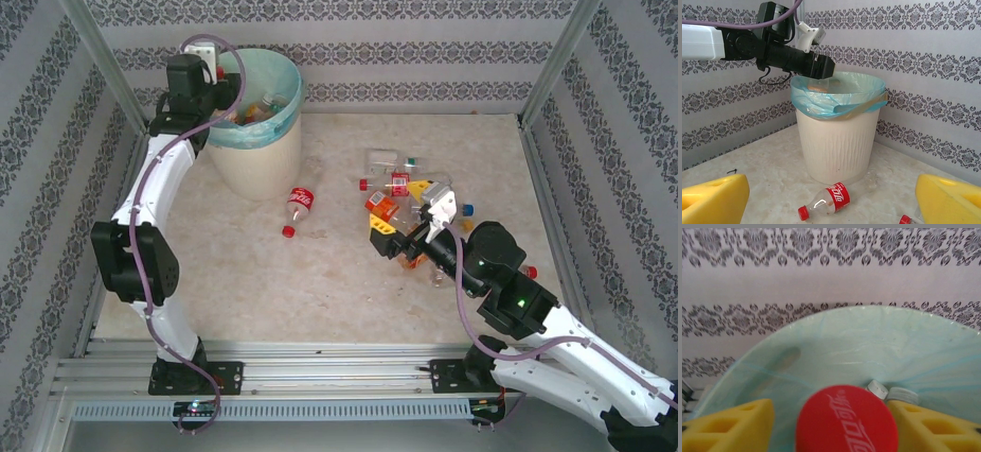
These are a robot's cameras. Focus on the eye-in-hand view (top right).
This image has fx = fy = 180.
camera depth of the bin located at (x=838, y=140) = 19in
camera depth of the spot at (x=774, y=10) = 14in
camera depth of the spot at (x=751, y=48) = 14in
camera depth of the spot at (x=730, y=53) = 13in
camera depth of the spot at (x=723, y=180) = 3in
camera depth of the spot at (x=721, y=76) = 27in
